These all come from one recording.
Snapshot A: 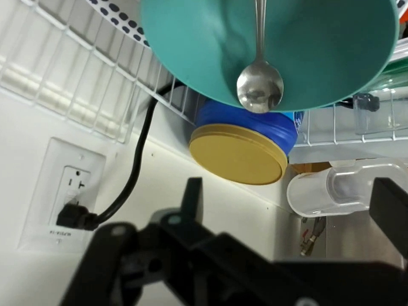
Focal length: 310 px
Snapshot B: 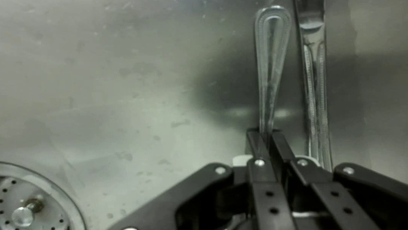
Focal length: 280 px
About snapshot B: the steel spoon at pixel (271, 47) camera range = 154 mm
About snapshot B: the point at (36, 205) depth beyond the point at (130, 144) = 40 mm
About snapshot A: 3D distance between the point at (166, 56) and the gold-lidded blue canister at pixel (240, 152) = 225 mm
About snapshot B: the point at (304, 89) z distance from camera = 162 mm
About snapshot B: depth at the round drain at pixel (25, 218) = 226 mm
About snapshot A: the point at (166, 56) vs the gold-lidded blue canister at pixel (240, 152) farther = the gold-lidded blue canister at pixel (240, 152)
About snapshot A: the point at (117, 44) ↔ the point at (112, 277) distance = 377 mm
